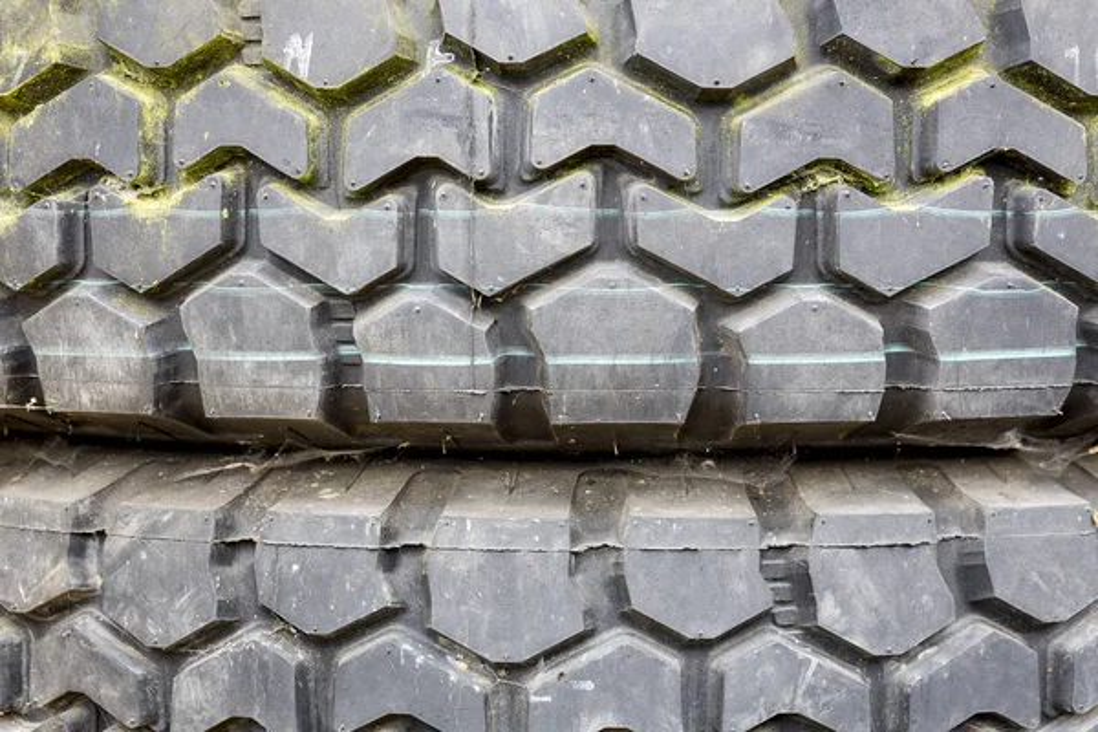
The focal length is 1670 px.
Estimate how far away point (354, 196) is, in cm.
64.9
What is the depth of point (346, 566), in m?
0.666
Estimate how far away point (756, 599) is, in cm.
66.0
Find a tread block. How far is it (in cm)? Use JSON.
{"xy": [505, 566], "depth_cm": 65.8}
